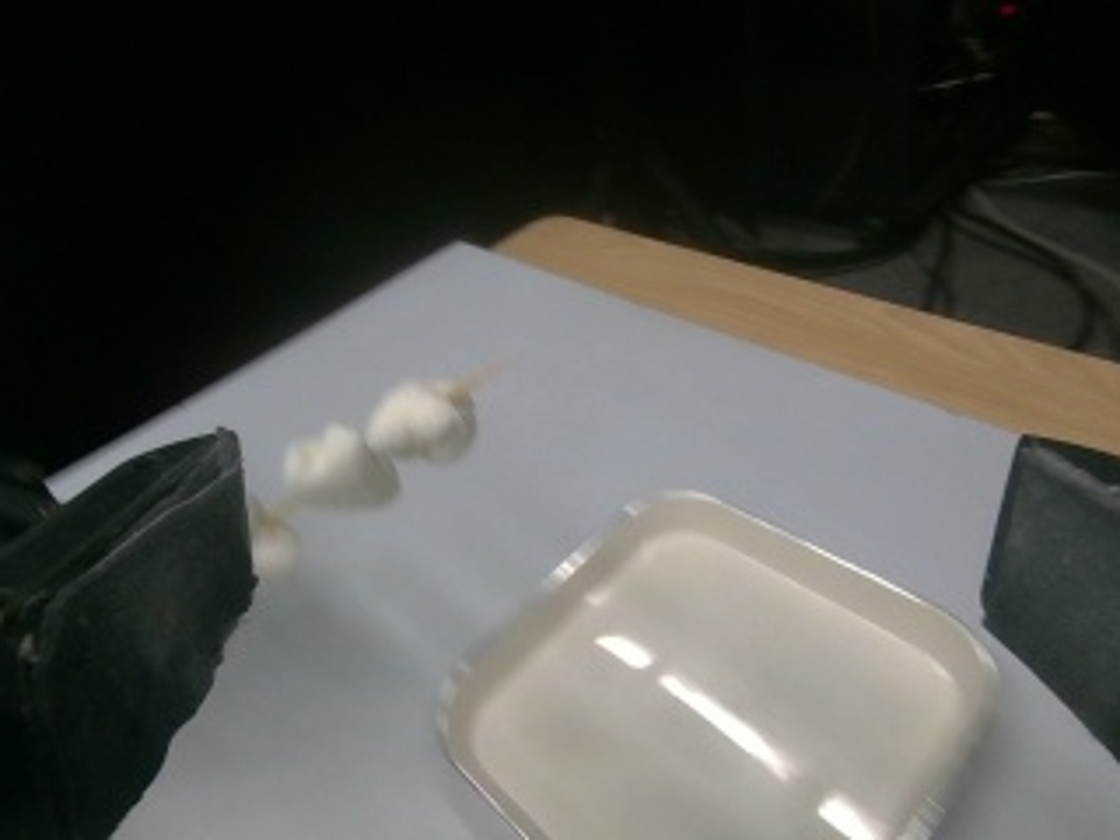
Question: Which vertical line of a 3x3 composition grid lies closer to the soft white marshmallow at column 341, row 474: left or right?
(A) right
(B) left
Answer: B

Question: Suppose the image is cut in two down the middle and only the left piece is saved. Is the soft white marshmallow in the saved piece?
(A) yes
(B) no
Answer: A

